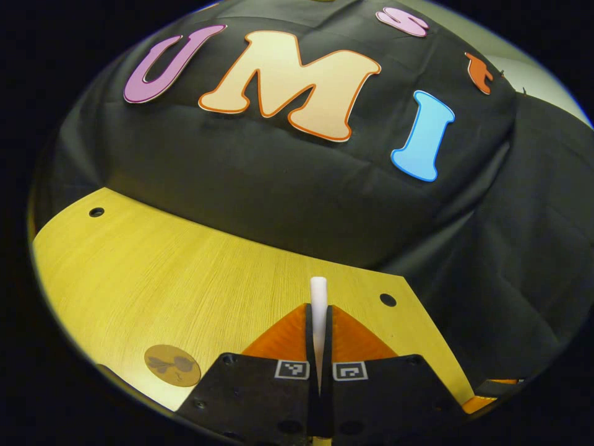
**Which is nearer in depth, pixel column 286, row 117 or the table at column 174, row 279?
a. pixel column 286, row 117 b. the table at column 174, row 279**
b. the table at column 174, row 279

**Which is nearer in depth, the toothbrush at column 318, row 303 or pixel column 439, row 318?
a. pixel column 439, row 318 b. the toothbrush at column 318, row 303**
b. the toothbrush at column 318, row 303

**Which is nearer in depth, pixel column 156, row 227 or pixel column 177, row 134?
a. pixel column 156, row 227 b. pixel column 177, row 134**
b. pixel column 177, row 134

